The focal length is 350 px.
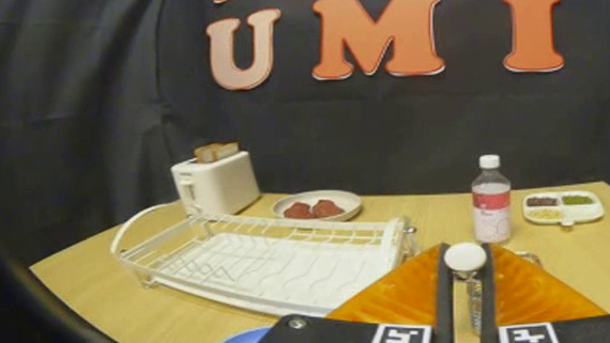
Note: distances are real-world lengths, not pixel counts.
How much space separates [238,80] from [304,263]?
0.66m

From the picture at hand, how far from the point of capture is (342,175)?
0.89 metres

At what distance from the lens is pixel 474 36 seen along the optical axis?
67.4 cm

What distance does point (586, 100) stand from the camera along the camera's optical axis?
23.83 inches

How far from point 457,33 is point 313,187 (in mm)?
572

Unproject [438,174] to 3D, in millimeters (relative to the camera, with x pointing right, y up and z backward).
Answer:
(315, -12, -792)

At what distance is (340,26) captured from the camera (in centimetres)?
80.1

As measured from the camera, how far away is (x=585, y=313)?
6.6 cm

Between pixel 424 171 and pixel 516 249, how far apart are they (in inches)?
14.34

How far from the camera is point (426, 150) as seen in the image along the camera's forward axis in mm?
785

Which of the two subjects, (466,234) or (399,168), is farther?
(399,168)

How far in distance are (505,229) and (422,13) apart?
59.0 cm

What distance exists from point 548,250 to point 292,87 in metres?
0.73

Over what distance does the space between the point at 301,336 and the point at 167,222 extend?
0.80 m

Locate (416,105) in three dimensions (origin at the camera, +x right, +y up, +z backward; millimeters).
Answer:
(255, 177, -766)

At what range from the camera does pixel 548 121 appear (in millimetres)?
658

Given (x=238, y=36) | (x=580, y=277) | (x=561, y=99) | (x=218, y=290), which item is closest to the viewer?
(x=580, y=277)

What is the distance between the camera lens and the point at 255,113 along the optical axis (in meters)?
0.95

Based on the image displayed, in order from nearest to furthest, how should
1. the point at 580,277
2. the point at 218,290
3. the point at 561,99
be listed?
the point at 580,277 < the point at 218,290 < the point at 561,99

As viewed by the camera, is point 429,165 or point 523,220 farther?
point 429,165

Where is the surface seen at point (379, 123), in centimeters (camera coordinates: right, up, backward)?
(17.5, 13.1, -81.2)

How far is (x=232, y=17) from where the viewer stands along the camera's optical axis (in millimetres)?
938
